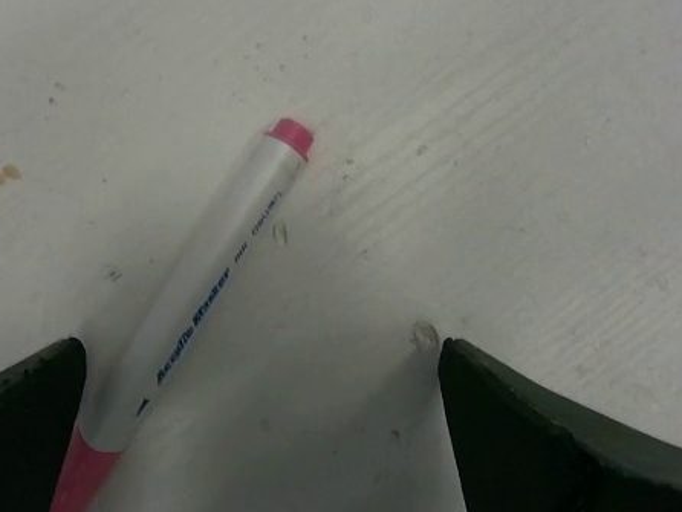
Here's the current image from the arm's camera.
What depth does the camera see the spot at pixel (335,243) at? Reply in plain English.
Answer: It's 15.4 cm away.
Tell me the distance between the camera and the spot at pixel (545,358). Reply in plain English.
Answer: About 16.0 cm.
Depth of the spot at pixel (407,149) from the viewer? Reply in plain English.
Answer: Roughly 15.6 cm.
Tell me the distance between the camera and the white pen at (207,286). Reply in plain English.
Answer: Approximately 14.3 cm.
